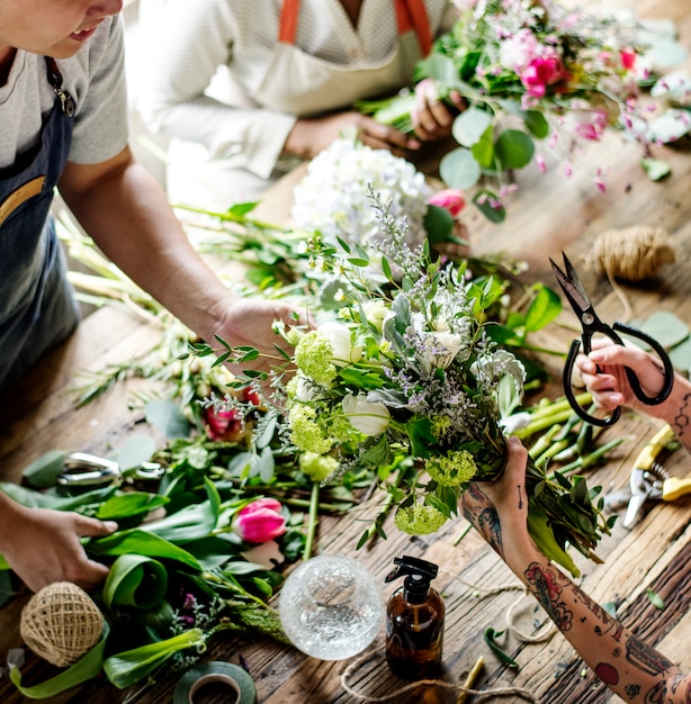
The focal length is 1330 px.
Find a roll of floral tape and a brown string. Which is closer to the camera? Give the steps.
Roll of floral tape: at (214, 677), depth ≈ 152.1 cm
Brown string: at (631, 255), depth ≈ 186.3 cm
Compare the depths: 152.1 < 186.3
Answer: roll of floral tape
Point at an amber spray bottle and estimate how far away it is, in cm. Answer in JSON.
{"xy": [414, 621], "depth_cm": 148.1}
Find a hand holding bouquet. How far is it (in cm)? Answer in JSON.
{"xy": [418, 395], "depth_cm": 130.4}
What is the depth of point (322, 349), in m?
1.29
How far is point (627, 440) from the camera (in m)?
1.70
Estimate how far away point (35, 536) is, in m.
1.58
